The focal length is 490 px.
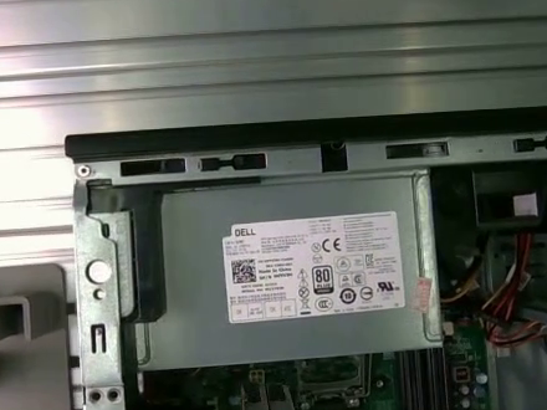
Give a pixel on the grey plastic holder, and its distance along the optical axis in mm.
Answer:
(16,409), 342 mm

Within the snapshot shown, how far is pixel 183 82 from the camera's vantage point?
375mm

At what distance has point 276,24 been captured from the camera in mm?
385

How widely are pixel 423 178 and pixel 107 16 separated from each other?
279 mm

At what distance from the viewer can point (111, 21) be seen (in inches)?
14.66

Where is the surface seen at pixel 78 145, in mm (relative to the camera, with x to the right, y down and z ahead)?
(-80, -24, 196)

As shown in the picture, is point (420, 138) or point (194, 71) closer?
point (420, 138)

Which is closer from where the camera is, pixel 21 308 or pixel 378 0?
pixel 21 308

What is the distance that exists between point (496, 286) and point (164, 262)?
25.3 cm

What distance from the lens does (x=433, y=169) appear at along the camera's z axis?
224 mm

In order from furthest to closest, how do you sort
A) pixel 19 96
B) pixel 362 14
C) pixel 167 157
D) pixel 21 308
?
1. pixel 362 14
2. pixel 19 96
3. pixel 21 308
4. pixel 167 157

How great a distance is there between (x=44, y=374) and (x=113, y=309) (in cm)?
20.4

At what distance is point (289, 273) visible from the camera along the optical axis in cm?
21.5

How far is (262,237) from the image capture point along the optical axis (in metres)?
0.214

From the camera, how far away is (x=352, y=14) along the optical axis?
39.2 cm

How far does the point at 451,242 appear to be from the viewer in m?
0.378

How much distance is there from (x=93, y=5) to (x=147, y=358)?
288 millimetres

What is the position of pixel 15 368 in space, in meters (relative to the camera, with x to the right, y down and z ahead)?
(-0.189, 0.120, 0.344)
